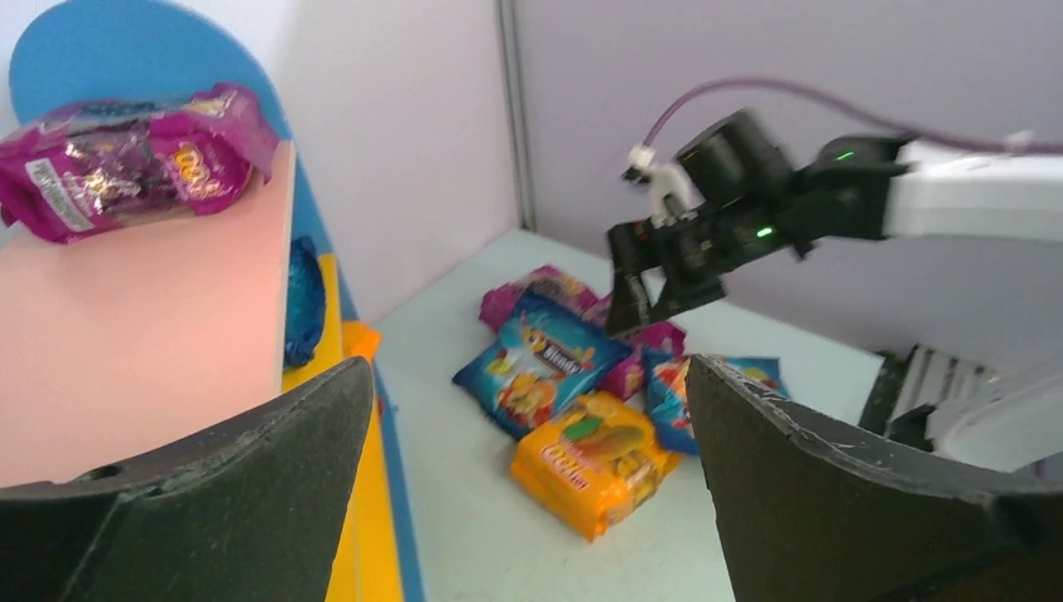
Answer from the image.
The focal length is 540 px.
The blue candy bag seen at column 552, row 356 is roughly 7 inches across.
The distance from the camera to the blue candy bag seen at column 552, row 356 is 29 inches.
